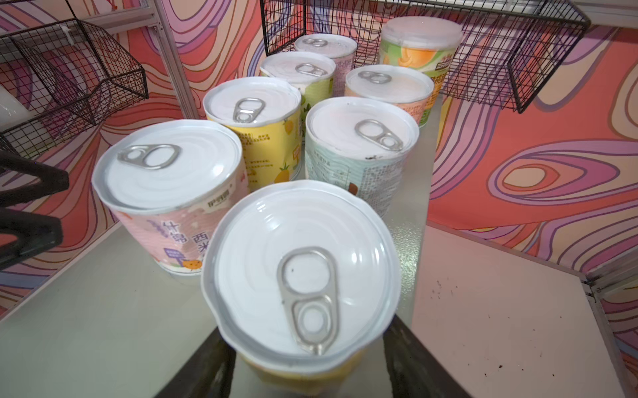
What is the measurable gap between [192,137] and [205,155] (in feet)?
0.071

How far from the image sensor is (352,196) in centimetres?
10.6

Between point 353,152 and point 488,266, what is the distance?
1.992 ft

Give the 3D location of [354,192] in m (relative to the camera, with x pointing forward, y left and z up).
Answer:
(0.148, -0.032, 0.003)

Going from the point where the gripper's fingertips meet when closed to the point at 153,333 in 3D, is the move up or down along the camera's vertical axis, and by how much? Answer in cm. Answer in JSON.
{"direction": "down", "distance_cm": 2.0}

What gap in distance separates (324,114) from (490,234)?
26.25 inches

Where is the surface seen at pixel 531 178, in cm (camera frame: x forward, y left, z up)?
(48.0, -48.5, 4.0)

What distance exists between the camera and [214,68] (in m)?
0.649

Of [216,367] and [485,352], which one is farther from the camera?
[485,352]

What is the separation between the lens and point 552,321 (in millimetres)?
461

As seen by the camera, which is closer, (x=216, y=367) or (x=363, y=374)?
(x=216, y=367)

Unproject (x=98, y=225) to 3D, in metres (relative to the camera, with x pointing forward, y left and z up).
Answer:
(0.630, 0.585, -0.072)

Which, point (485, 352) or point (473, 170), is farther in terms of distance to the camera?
point (473, 170)

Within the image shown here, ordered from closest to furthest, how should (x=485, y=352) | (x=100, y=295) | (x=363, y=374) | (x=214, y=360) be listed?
1. (x=214, y=360)
2. (x=363, y=374)
3. (x=100, y=295)
4. (x=485, y=352)

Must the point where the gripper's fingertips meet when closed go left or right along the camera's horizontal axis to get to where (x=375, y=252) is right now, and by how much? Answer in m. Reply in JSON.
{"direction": "right", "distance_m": 0.029}

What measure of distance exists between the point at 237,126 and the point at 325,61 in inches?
5.27

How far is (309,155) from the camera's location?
0.528 feet

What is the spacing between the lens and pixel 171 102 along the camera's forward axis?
2.366ft

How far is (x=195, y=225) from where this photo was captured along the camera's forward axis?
4.61 inches

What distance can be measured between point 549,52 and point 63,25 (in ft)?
2.873

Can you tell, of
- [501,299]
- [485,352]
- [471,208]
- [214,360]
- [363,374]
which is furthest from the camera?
[471,208]

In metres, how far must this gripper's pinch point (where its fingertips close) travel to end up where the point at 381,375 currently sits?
0.056

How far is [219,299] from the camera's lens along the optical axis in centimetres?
8.0

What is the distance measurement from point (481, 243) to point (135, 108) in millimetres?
1004

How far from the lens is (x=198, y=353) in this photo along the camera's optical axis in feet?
0.235

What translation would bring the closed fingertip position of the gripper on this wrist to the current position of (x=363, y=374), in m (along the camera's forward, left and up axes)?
(0.019, -0.030, -0.034)

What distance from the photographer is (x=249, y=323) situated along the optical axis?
7.5 centimetres
